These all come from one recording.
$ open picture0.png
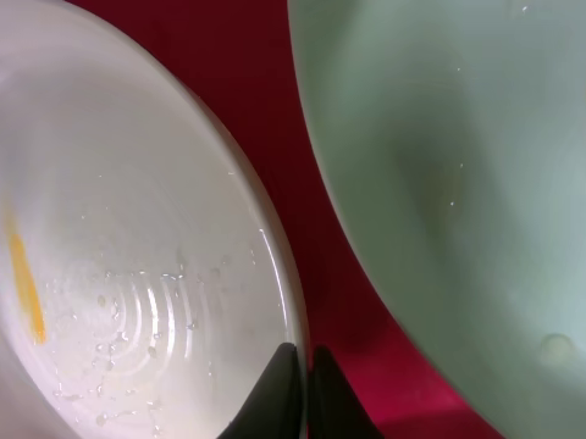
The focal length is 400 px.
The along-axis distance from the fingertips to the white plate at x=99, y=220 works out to 5cm.
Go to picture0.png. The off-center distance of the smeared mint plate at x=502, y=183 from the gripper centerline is 4cm to the right.
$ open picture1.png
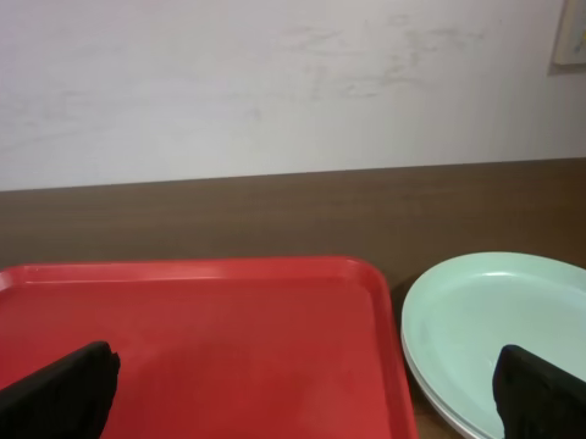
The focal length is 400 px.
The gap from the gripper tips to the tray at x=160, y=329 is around 28cm.
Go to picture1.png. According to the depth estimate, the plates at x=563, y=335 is 29cm from the camera.
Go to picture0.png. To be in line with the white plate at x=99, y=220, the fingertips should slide 7cm to the left.
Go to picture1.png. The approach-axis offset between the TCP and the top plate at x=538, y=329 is 17cm.
